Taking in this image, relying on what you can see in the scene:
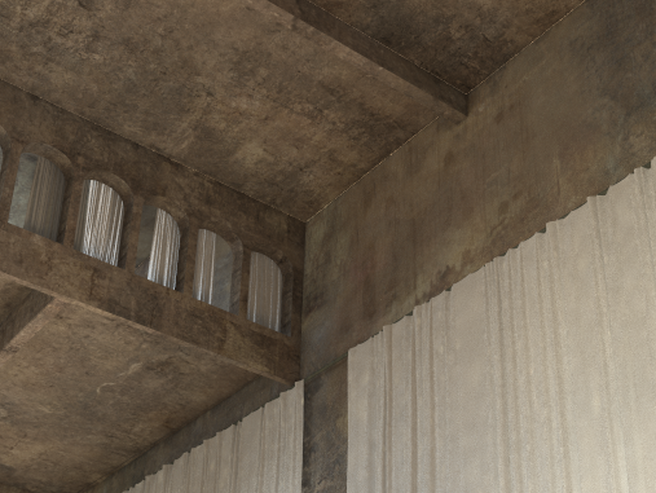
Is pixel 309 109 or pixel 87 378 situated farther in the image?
pixel 87 378

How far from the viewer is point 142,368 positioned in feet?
53.9

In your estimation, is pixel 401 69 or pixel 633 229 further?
pixel 401 69

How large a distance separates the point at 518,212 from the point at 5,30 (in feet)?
21.5

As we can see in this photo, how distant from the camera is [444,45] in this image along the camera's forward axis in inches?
562

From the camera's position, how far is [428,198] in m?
14.7

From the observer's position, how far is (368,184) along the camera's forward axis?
1611cm

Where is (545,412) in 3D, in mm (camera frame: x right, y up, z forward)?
(2152, -1640, 11217)

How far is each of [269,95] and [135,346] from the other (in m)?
3.97

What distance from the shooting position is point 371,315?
48.4 ft

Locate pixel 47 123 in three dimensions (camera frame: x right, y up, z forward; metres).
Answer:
(-3.65, 1.58, 14.97)

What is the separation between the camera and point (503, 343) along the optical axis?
12210 mm

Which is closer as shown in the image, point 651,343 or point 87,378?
point 651,343

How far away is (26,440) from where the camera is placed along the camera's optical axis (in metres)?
18.5

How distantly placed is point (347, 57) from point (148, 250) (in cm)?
864

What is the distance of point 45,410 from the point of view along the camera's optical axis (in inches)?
694

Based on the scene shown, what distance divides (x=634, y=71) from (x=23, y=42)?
7.26m

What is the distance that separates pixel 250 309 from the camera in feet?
53.0

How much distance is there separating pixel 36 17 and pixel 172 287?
3.85 m

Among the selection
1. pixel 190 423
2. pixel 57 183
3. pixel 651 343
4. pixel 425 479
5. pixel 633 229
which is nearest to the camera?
pixel 651 343

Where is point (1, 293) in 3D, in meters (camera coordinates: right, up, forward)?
(-4.29, -0.61, 14.88)

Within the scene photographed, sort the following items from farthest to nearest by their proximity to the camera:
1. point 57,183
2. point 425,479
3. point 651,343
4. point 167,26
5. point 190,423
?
point 190,423
point 57,183
point 167,26
point 425,479
point 651,343

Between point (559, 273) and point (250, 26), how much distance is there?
16.1 ft
